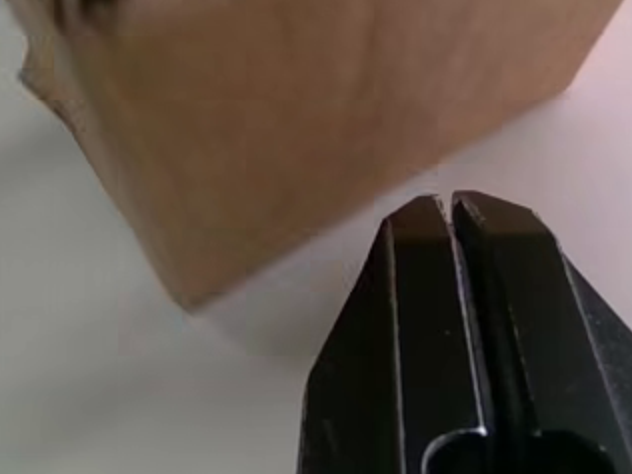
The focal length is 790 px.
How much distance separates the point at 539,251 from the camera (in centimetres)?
7.5

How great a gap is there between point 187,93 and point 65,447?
0.064m

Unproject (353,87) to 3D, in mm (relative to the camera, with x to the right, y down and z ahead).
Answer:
(4, -15, 77)

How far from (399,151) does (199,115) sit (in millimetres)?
42

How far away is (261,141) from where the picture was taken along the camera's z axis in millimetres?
76

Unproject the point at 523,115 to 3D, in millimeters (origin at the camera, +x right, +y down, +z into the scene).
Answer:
(33, -20, 122)

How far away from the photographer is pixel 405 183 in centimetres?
11.5

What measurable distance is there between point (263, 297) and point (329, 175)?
0.082 feet

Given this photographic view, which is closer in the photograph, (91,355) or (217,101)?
(217,101)

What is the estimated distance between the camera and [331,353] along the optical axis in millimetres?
70

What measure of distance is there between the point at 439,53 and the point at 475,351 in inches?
1.33

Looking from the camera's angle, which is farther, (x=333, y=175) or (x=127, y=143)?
(x=333, y=175)

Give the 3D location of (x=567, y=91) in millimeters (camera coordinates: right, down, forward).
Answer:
(41, -24, 125)

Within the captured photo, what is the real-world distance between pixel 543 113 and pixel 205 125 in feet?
0.240

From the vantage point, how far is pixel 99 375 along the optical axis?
11.0 centimetres

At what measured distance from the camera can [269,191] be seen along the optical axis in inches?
3.50

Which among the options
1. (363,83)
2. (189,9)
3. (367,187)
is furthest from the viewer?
(367,187)

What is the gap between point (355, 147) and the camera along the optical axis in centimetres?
9.3

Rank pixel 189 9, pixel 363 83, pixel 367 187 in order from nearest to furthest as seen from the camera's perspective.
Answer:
pixel 189 9, pixel 363 83, pixel 367 187

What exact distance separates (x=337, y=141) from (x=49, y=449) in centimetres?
5.7

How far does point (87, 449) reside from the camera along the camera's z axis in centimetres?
10.7

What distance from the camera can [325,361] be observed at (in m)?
0.069

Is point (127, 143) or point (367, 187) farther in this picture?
point (367, 187)
